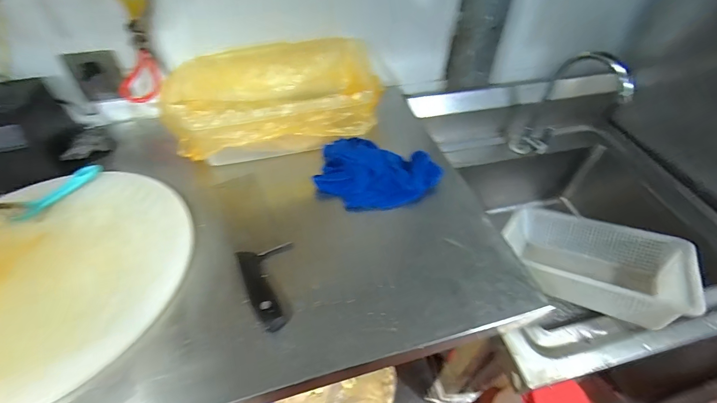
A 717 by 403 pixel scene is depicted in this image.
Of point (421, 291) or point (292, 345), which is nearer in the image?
point (292, 345)

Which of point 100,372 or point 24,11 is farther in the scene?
point 24,11

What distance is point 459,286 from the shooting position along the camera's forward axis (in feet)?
1.509

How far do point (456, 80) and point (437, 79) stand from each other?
46 mm

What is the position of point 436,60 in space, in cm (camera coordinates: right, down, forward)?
(18.9, -33.9, 80.7)

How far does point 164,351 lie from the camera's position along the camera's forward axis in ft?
1.306

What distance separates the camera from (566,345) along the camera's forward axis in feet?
1.821

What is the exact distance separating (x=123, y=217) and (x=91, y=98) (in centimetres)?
31.4

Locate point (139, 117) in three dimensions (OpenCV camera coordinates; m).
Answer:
(-0.456, -0.175, 0.701)

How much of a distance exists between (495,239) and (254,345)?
367 millimetres

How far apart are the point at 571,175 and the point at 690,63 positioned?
438 mm

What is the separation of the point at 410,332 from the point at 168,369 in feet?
0.942

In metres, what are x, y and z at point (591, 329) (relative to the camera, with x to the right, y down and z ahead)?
(0.395, 0.216, 0.569)

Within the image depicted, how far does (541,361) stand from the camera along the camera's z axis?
52.3 centimetres

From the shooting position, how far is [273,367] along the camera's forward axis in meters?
0.396

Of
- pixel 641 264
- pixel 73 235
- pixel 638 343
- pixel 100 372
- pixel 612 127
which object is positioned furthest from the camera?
pixel 612 127

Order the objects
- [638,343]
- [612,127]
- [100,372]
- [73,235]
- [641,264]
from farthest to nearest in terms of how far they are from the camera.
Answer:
[612,127] > [641,264] > [638,343] > [73,235] > [100,372]

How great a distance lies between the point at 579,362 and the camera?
0.529 metres

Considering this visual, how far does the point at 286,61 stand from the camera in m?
0.687

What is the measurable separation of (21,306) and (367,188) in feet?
1.529

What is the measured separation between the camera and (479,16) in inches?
28.19

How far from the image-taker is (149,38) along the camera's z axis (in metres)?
0.621

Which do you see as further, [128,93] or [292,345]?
[128,93]
